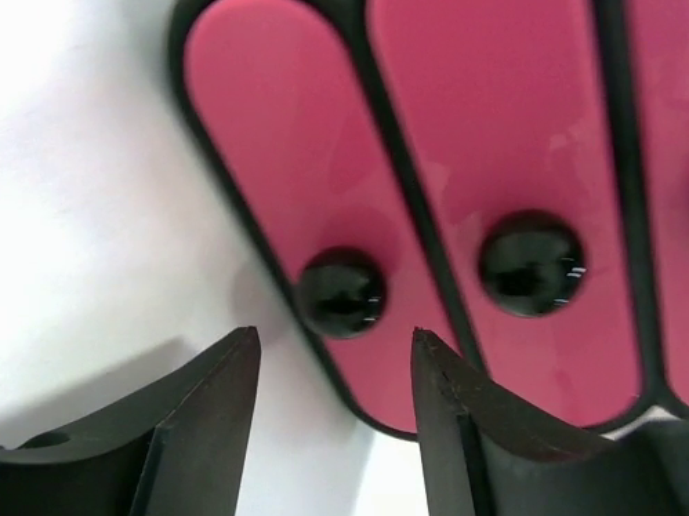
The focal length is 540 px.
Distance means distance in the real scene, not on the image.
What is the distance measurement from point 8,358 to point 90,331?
20 millimetres

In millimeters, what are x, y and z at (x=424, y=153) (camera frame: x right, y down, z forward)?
(22, -28, 147)

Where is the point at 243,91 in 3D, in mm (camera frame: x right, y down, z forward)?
(-29, -47, 155)

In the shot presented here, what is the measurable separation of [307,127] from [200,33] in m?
0.038

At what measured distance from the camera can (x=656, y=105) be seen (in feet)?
0.400

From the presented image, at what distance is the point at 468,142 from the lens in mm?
140

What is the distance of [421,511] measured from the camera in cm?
28.8

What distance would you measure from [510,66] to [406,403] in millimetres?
138

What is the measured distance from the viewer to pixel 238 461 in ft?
0.420

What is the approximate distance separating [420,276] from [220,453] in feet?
0.291

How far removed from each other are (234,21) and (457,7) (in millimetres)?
59

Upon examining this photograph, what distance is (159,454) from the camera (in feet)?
0.256

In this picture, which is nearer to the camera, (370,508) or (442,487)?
(442,487)

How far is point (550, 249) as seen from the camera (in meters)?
0.139

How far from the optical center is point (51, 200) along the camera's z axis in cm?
12.1

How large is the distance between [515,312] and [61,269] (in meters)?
0.114

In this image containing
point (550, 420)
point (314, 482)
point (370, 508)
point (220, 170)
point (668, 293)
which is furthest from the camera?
point (370, 508)

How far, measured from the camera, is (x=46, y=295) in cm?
11.5

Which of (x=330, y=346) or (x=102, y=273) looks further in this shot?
(x=330, y=346)

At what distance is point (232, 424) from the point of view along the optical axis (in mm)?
123

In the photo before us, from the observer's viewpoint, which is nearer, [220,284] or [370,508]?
[220,284]

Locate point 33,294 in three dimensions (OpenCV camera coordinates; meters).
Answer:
(-0.065, 0.008, 0.113)

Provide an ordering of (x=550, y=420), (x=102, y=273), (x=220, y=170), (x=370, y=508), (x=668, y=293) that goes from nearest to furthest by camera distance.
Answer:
(x=550, y=420) → (x=102, y=273) → (x=668, y=293) → (x=220, y=170) → (x=370, y=508)
